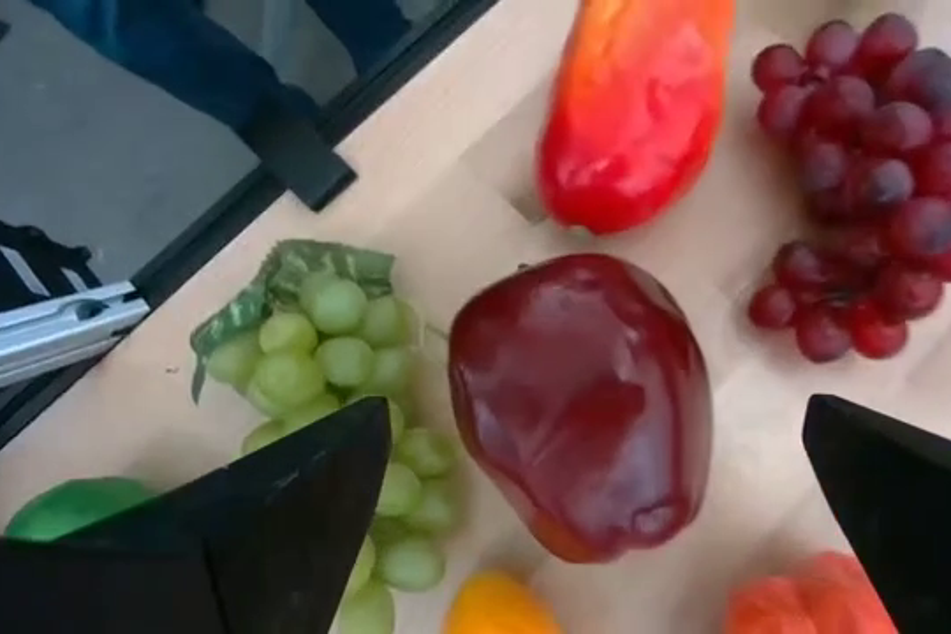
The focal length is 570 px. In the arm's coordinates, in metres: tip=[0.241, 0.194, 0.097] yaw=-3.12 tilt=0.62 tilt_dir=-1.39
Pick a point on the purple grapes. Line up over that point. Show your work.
Purple grapes: at (874, 168)
Spot straight below the gripper: (600, 431)
Offset right in the picture ~ 0.086 m
Offset up in the picture ~ 0.079 m
Picture right, in the arm's axes = (cos(yaw), sin(yaw)) = (cos(-3.12), sin(-3.12)) = (-1.000, -0.022)
Picture up, in the arm's axes = (-sin(yaw), cos(yaw)) = (0.022, -1.000)
Move = offset right * picture right + offset up * picture up = 0.086 * (-1.000, -0.022) + 0.079 * (0.022, -1.000) = (-0.084, -0.081) m
Target = tip + move = (0.241, 0.194) + (-0.084, -0.081) = (0.157, 0.113) m
Distance to move = sqrt((-0.084)**2 + (-0.081)**2) = 0.117 m
Lined up to begin with (within 0.02 m)? 0.117 >= 0.02, so no
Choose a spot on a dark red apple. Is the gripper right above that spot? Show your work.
Dark red apple: at (582, 404)
Spot straight below the gripper: (600, 431)
Offset right in the picture ~ -0.005 m
Offset up in the picture ~ 0.007 m
Picture right, in the arm's axes = (cos(yaw), sin(yaw)) = (cos(-3.12), sin(-3.12)) = (-1.000, -0.022)
Picture up, in the arm's axes = (-sin(yaw), cos(yaw)) = (0.022, -1.000)
Move = offset right * picture right + offset up * picture up = -0.005 * (-1.000, -0.022) + 0.007 * (0.022, -1.000) = (0.005, -0.007) m
Target = tip + move = (0.241, 0.194) + (0.005, -0.007) = (0.246, 0.187) m
Distance to move = sqrt(0.005**2 + (-0.007)**2) = 0.009 m
Lined up (within 0.02 m)? 0.009 < 0.02, so yes
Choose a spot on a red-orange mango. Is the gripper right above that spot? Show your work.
Red-orange mango: at (633, 97)
Spot straight below the gripper: (600, 431)
Offset right in the picture ~ 0.012 m
Offset up in the picture ~ 0.106 m
Picture right, in the arm's axes = (cos(yaw), sin(yaw)) = (cos(-3.12), sin(-3.12)) = (-1.000, -0.022)
Picture up, in the arm's axes = (-sin(yaw), cos(yaw)) = (0.022, -1.000)
Move = offset right * picture right + offset up * picture up = 0.012 * (-1.000, -0.022) + 0.106 * (0.022, -1.000) = (-0.010, -0.106) m
Target = tip + move = (0.241, 0.194) + (-0.010, -0.106) = (0.231, 0.088) m
Distance to move = sqrt((-0.010)**2 + (-0.106)**2) = 0.106 m
Lined up (within 0.02 m)? 0.106 >= 0.02, so no
